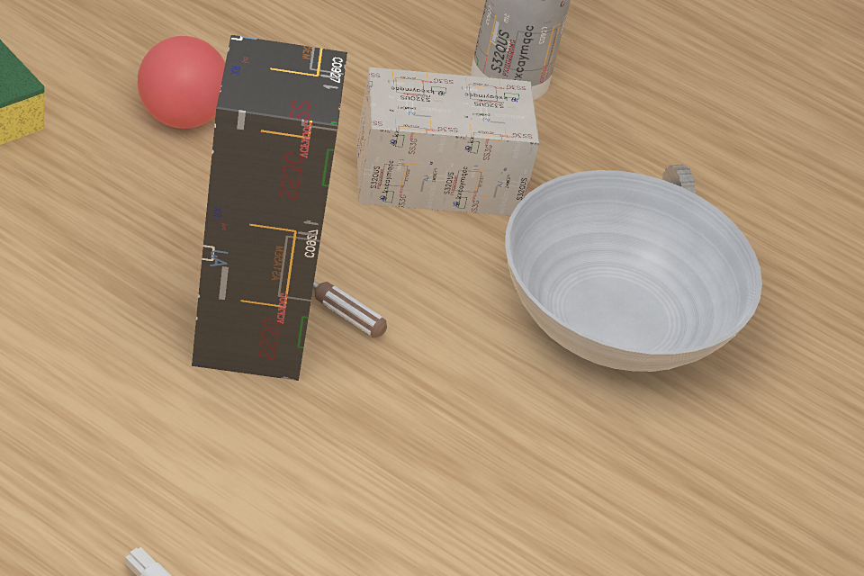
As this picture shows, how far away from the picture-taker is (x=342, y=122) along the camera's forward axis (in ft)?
4.701

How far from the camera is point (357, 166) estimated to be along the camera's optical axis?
1.397m

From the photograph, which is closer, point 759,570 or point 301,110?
point 301,110

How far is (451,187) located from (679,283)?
0.176 meters

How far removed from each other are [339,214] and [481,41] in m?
0.201

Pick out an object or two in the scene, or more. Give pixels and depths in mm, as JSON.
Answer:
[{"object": "box", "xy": [445, 141], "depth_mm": 1334}, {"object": "bowl", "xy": [631, 269], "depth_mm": 1358}]

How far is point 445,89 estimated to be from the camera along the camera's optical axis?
4.474 ft

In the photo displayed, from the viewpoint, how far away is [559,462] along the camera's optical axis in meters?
1.228

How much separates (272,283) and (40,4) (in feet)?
1.375

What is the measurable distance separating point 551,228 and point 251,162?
0.297 m

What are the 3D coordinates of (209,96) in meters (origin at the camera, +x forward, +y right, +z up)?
(1.363, -0.159, 0.136)

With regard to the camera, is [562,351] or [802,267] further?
[802,267]

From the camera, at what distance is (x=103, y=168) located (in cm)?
135.7

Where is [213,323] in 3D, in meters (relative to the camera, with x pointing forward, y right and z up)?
(1.208, -0.138, -0.022)

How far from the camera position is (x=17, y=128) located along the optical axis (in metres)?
1.356

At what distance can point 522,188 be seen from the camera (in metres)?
1.369

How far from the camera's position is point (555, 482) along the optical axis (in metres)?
1.215

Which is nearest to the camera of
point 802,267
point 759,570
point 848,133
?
point 759,570
